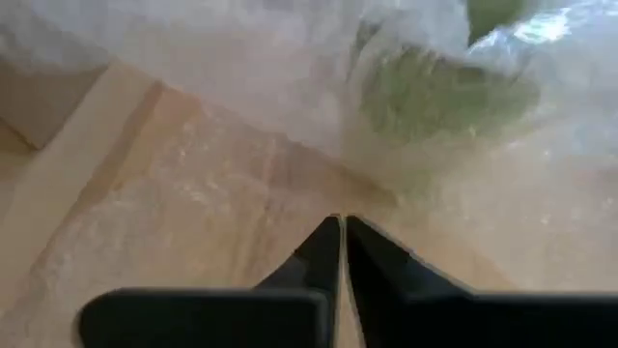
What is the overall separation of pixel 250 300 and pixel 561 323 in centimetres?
3.5

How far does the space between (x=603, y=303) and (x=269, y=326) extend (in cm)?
3.7

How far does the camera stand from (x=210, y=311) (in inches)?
1.41

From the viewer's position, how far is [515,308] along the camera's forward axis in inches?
1.38

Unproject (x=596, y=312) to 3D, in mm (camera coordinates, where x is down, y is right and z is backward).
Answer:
(15, 32, -35)

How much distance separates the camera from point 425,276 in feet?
0.213

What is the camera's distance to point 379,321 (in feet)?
0.224

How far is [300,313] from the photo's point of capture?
3.5 centimetres

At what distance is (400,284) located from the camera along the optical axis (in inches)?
2.40

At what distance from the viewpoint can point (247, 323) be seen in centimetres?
3.6

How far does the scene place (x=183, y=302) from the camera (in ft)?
0.118

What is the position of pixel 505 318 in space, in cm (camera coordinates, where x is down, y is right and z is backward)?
(1.6, 2.2, -3.5)

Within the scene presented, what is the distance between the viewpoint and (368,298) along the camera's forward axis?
0.077 m

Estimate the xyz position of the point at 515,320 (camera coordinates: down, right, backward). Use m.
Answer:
(0.016, 0.023, -0.035)
